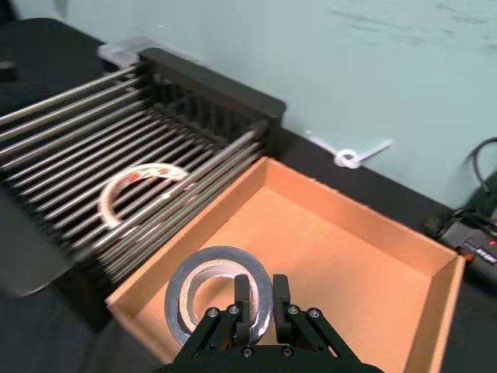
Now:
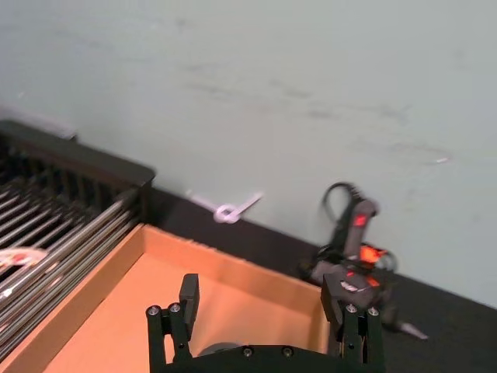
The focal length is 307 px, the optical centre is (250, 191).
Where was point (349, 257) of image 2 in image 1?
[495, 223]
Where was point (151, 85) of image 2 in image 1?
[288, 13]
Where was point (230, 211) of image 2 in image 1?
[351, 156]
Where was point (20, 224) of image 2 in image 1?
[161, 145]
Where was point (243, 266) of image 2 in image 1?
[366, 213]
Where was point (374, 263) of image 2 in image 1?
out of view
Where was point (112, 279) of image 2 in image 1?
[236, 203]
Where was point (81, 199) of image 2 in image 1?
[212, 127]
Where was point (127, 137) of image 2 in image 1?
[255, 70]
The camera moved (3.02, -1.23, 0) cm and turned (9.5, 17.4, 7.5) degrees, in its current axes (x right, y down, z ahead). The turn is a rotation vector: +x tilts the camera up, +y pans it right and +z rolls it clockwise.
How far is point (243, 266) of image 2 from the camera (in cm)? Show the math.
In image 1: (366, 213)
Lens distortion: small
With the camera's turn undone = (366, 213) rotated by (-9.5, -17.4, -7.5) degrees = (274, 253)
Shift in x = 274 - 243 = 31 px
Pixels from centre = 274 - 250 = 24 px
Depth = (focal length · move right - pixels from centre · move ahead) / shift = (307 · 3.02 - 24 · 0) / 31 = (927.14 - 0) / 31 = 927.14 / 31 = 29.9 cm
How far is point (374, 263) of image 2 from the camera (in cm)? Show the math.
In image 1: out of view, so can't triangulate
Depth by eye ≈ 29.9 cm
